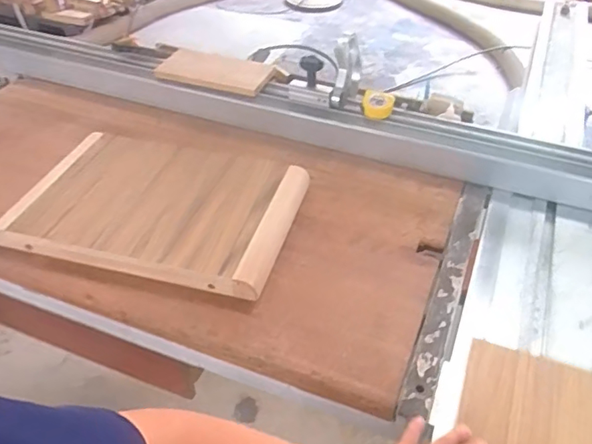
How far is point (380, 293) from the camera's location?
2.601 feet

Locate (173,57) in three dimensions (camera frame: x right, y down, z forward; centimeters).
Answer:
(-28.0, -37.7, 121.1)

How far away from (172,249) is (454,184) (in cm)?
54.9

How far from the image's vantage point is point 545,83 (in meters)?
1.565

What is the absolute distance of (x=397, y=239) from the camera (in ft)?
2.906

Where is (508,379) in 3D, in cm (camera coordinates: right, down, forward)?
(27.7, 20.5, 66.1)

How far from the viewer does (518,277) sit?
815 mm

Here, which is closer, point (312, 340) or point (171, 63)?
point (312, 340)

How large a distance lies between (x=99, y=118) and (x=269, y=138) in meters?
0.403

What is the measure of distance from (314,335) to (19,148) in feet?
2.523

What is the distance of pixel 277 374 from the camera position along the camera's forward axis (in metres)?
0.718

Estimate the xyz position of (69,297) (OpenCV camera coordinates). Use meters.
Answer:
(-0.351, 0.117, 0.829)

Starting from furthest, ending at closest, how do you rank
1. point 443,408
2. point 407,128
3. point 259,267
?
point 407,128, point 259,267, point 443,408

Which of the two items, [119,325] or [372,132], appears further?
[372,132]

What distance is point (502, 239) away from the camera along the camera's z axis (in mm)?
882

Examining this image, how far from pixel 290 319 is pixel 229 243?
0.160 metres

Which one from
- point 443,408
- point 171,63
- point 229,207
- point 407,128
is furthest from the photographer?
point 171,63

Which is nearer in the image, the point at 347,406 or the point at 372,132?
the point at 347,406

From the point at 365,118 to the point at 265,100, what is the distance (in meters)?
0.219

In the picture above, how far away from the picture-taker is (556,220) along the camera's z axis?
916 mm

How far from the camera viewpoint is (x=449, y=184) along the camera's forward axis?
39.61 inches

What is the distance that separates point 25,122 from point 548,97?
1.436 m

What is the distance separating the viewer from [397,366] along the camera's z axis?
704 mm
